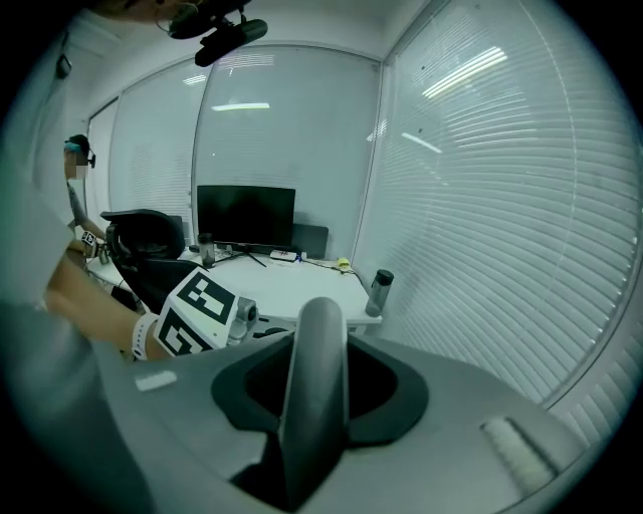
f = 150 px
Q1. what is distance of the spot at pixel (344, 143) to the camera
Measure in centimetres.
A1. 88.2 cm

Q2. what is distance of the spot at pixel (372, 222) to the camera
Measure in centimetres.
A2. 95.4 cm

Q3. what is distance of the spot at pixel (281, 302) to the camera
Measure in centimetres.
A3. 64.6 cm

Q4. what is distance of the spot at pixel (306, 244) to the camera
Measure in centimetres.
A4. 108.4 cm

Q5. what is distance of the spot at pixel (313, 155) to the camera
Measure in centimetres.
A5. 89.3 cm

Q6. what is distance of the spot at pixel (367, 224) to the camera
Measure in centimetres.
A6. 103.2 cm

